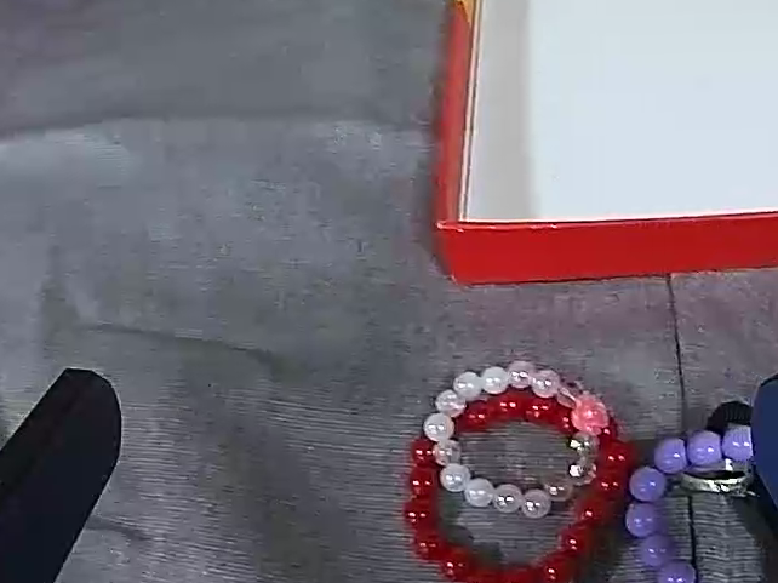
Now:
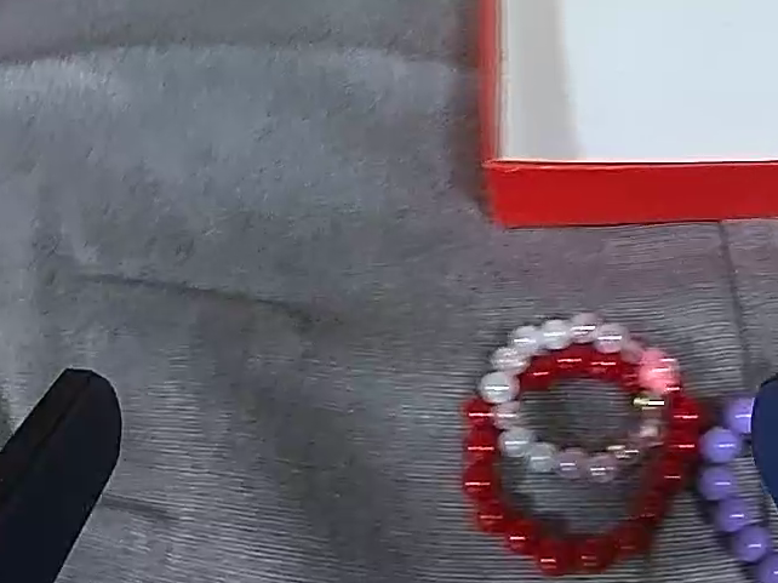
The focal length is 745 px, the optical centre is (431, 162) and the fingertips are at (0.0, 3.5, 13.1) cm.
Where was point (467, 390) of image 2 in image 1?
[414, 431]
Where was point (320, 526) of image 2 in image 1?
[276, 550]
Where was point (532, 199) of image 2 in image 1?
[485, 257]
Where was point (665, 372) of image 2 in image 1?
[598, 416]
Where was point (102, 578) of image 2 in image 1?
out of view
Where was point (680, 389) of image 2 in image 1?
[612, 432]
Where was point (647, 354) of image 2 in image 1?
[581, 399]
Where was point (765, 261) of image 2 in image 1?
[708, 310]
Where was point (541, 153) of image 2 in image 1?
[496, 213]
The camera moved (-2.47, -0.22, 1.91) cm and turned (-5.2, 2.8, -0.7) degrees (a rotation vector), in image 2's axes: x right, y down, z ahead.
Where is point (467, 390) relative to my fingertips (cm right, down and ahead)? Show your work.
Match in image 1: (414, 431)
Lens distortion: small
With the camera's turn undone = (414, 431) rotated by (5.2, -2.8, 0.7) degrees = (376, 357)
Shift in x = 376 - 467 = -91 px
Pixels from centre = 376 - 431 = -55 px
Depth = (focal length × move right - pixels from centre × move ahead) / shift = (745 × (-2.47) - (-55) × 1.91) / (-91) = (-1840.15 - (-105.05)) / (-91) = -1735.1 / (-91) = 19.1 cm
Right of the camera ≈ 1.0 cm
Down from the camera ≈ 6.1 cm
Offset = (right, down, depth) - fingertips = (1.0, 6.1, 19.1) - (0.0, 3.5, 13.1) = (1.0, 2.6, 6.0) cm
Between the fingers? no
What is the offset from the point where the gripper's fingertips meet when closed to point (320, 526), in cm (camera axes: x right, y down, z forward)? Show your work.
Match in image 1: (276, 550)
Lens distortion: too large to triangulate
Depth ≈ 16.9 cm
Right of the camera ≈ -2.8 cm
Down from the camera ≈ 9.1 cm
Offset = (right, down, depth) - fingertips = (-2.8, 9.1, 16.9) - (0.0, 3.5, 13.1) = (-2.8, 5.6, 3.8) cm
Between the fingers? no
